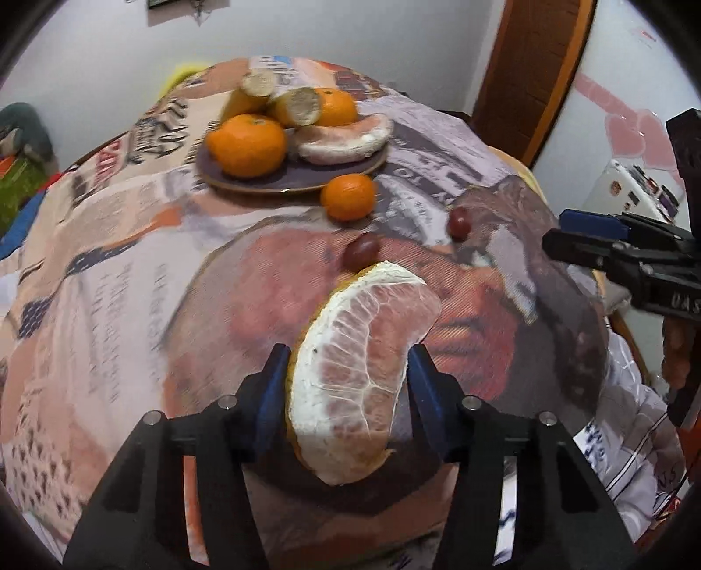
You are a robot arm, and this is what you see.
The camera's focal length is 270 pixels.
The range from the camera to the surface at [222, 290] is 141 mm.
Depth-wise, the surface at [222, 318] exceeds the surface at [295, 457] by 38 mm.
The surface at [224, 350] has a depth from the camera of 120 mm.
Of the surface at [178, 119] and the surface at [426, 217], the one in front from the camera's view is the surface at [426, 217].
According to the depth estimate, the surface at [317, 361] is 101 mm from the camera.
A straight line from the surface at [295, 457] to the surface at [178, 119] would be 512 mm long.
